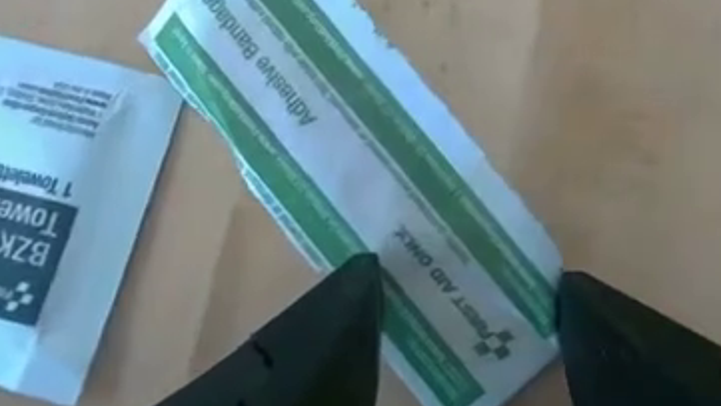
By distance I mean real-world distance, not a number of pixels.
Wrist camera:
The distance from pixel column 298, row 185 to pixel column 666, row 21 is 0.067 m.
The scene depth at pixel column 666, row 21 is 0.104 m.
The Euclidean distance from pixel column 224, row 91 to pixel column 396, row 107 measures 0.028 m.
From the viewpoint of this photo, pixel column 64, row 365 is 0.103 m away.
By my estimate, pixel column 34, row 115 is 0.108 m from the camera.
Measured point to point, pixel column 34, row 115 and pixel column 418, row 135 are 0.062 m apart.
